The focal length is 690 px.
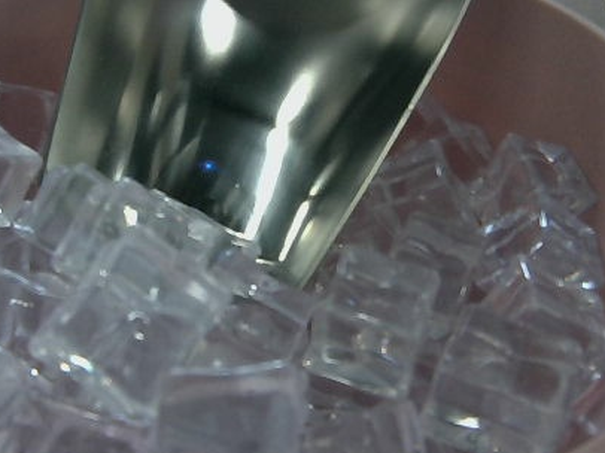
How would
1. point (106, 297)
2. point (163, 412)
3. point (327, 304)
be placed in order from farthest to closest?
point (327, 304), point (106, 297), point (163, 412)

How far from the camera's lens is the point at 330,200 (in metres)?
0.177

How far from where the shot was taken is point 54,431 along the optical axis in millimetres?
126

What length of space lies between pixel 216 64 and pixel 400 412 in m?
0.098

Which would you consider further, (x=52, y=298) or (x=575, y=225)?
(x=575, y=225)

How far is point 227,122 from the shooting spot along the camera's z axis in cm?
18.1

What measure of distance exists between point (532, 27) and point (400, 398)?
120 millimetres

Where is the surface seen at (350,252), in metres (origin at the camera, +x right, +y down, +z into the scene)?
(0.013, 0.007, 0.188)

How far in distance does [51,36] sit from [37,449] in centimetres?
14.6

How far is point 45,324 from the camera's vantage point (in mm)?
144

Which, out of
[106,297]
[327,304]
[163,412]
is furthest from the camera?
[327,304]

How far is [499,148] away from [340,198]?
67 millimetres

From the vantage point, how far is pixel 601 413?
0.138 metres

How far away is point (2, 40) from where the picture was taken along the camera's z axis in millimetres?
212

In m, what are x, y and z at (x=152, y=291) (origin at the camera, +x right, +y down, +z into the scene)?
(-0.034, 0.015, 0.155)

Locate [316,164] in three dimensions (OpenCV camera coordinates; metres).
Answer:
(0.004, -0.016, 0.179)

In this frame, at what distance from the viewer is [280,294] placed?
16.8 centimetres

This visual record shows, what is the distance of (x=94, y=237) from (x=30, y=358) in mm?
34

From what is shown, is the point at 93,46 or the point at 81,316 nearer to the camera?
the point at 81,316

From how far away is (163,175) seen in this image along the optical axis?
7.07 inches

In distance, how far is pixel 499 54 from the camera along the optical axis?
216 mm

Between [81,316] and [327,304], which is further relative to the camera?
[327,304]

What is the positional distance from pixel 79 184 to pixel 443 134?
0.378ft
